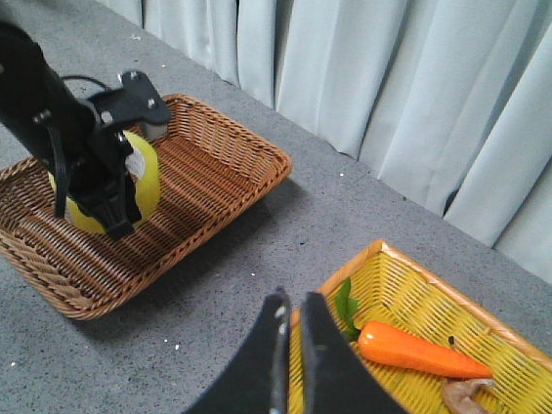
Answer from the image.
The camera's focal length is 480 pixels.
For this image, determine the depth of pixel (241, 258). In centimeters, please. 60.4 cm
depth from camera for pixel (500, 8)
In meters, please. 0.487 m
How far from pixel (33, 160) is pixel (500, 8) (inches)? 21.9 in
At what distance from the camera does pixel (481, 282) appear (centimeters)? 61.9 cm
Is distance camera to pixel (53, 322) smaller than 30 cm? no
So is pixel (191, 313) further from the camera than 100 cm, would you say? no
